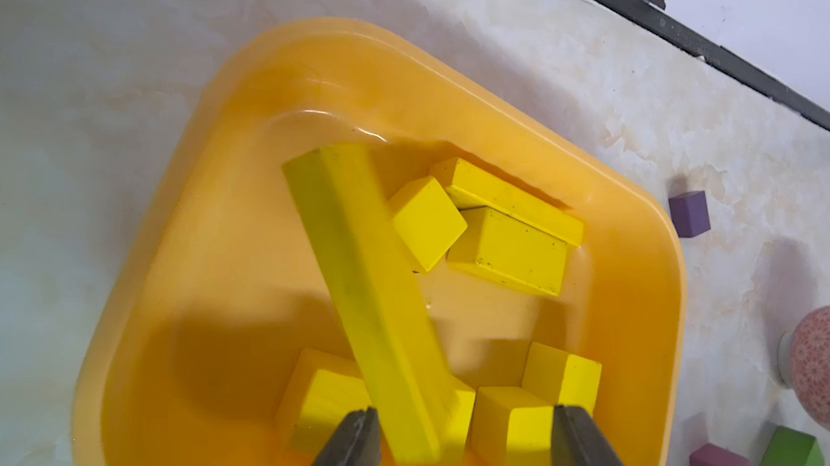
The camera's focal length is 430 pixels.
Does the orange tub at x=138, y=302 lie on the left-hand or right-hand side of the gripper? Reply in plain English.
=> Left, I think.
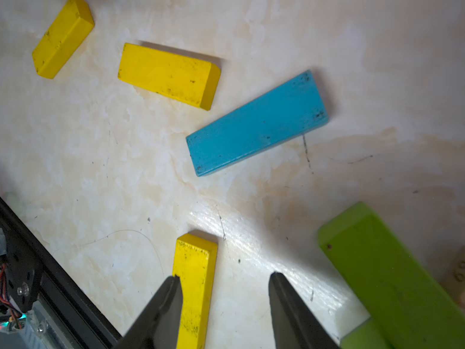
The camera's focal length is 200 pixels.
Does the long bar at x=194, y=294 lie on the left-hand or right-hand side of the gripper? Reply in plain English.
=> Left, I think.
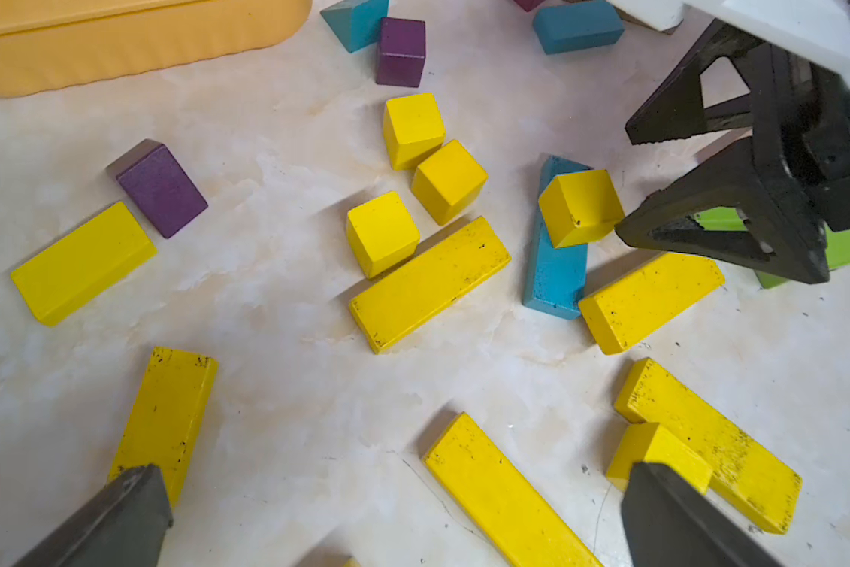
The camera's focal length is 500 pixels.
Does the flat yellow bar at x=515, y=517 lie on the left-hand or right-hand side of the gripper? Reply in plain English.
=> Right, I think.
